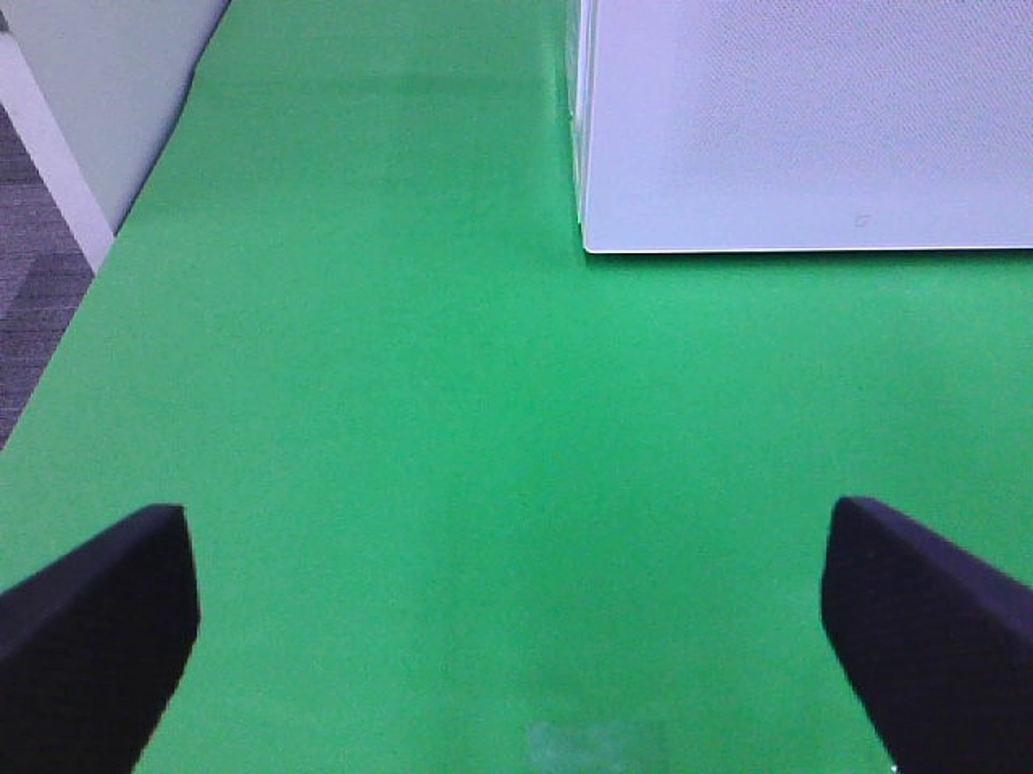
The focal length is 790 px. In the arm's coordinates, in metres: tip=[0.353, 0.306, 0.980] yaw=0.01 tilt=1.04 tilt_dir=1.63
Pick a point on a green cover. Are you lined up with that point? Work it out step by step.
Green cover: at (402, 402)
Where the gripper would land if lowered straight down: below the picture
Offset right in the picture ≈ -0.080 m
Offset up in the picture ≈ 0.222 m
Picture right, in the arm's axes = (cos(yaw), sin(yaw)) = (cos(0.01), sin(0.01)) = (1.000, 0.010)
Picture up, in the arm's axes = (-sin(yaw), cos(yaw)) = (-0.010, 1.000)
Move = offset right · picture right + offset up · picture up = -0.080 · (1.000, 0.010) + 0.222 · (-0.010, 1.000) = (-0.082, 0.221) m
Goal = tip + move = (0.353, 0.306) + (-0.082, 0.221) = (0.271, 0.527) m
Length of the move = √((-0.082)² + 0.221²) = 0.236 m
Lined up (within 0.02 m)? 0.236 ≥ 0.02, so no
